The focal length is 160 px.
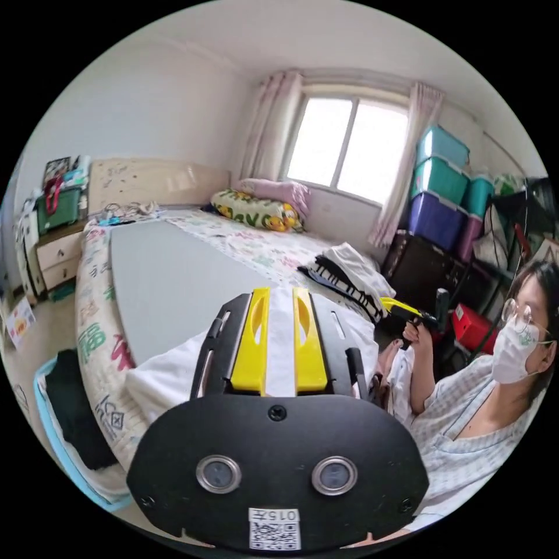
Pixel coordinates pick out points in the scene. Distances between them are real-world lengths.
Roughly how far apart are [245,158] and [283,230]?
203.8cm

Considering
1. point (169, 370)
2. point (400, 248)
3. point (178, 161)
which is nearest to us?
point (169, 370)

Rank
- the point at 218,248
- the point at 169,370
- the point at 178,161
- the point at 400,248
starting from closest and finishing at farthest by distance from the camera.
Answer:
the point at 169,370
the point at 218,248
the point at 400,248
the point at 178,161

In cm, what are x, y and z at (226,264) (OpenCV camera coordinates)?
(-31.7, -12.5, 92.1)

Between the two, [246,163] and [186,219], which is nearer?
[186,219]

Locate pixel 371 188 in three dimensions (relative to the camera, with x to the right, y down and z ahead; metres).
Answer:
(1.527, -1.610, 2.204)

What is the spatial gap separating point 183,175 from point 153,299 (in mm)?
3009

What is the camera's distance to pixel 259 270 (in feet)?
3.173

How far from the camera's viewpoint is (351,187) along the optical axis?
2.397 meters

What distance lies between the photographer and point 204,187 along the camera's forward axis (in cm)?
274.9

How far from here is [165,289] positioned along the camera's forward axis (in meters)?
0.588

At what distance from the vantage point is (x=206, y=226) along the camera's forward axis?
1673 millimetres

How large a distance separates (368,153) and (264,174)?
194.3cm

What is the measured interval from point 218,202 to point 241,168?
120.9 centimetres

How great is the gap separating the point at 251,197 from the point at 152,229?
1.602m

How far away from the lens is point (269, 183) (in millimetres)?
2236

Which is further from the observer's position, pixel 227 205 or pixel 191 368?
pixel 227 205

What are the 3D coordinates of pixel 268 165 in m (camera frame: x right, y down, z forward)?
(-0.223, -2.271, 2.599)

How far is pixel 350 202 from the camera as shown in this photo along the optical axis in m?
2.332

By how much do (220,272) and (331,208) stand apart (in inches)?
94.11

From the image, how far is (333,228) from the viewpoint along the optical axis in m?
2.567

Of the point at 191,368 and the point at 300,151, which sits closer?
the point at 191,368

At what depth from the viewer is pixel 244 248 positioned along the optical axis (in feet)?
4.054
